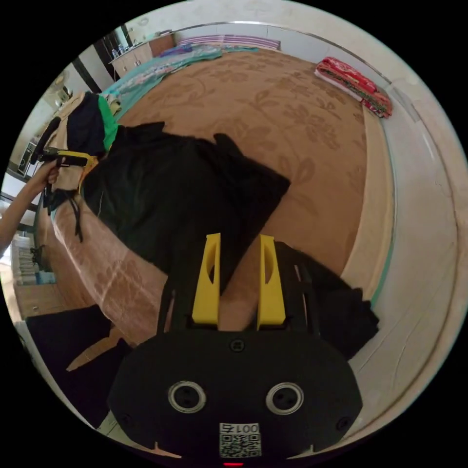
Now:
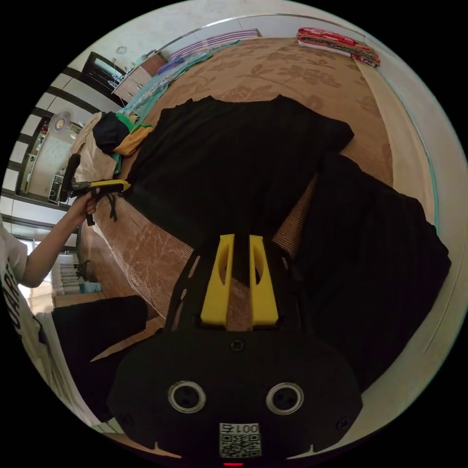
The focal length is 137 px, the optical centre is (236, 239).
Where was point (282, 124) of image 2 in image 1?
[267, 197]
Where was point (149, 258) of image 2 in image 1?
[123, 299]
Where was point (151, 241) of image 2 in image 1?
[125, 283]
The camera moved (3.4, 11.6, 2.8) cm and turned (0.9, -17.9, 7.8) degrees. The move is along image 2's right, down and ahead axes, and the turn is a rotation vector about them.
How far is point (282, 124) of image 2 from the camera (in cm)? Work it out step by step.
Match in image 1: (267, 197)
Lens distortion: too large to triangulate
Depth by eye: about 18.1 cm
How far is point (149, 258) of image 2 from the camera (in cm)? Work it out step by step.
Match in image 1: (123, 299)
Lens distortion: too large to triangulate
Depth by eye: about 23.9 cm
